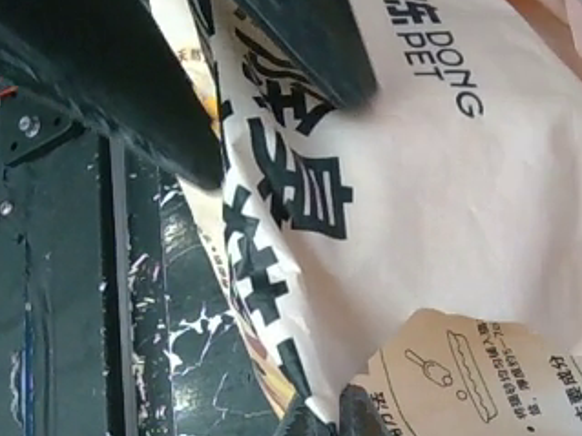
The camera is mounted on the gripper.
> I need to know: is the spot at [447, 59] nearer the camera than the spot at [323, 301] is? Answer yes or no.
No.
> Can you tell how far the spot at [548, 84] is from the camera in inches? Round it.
Around 6 inches.
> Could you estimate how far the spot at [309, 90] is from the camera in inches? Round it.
Around 6 inches.
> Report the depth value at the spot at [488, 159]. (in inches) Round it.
Around 6 inches.
